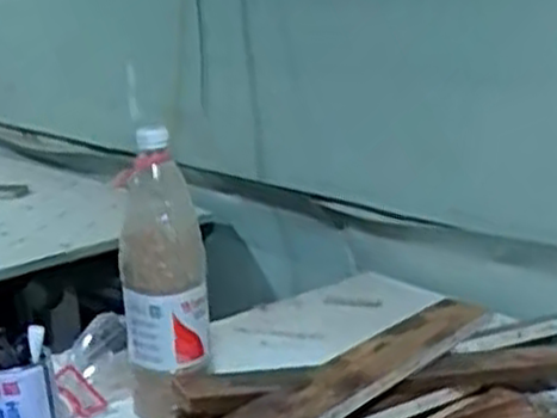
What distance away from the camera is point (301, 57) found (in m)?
1.575

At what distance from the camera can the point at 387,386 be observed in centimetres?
89.3

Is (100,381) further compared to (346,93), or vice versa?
(346,93)

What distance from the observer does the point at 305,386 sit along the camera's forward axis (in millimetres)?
847

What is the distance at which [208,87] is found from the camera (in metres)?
1.659

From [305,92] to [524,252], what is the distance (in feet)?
1.883

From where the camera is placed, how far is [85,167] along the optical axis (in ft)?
7.258

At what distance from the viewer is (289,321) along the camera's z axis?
1.240m

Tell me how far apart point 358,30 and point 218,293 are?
0.556m

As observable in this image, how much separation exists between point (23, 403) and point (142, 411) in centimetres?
15.9

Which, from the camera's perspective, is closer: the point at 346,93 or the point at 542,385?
the point at 542,385

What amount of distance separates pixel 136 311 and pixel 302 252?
0.699m

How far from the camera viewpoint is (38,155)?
2.520m

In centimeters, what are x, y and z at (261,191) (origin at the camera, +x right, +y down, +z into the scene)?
(-3.0, -3.1, 162.6)

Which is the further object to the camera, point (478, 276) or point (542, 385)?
point (478, 276)

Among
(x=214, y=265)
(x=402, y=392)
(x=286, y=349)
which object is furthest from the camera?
(x=214, y=265)

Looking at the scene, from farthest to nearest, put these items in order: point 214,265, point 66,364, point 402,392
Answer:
point 214,265 > point 66,364 > point 402,392

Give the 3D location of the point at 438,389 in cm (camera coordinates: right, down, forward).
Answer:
(16.2, 18.4, 94.0)

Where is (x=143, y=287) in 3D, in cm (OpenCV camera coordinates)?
(-14.1, 8.2, 95.2)

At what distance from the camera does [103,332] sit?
103.7 cm

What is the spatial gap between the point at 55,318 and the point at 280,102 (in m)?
0.868

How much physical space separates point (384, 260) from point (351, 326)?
16.0cm

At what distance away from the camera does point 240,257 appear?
1765mm
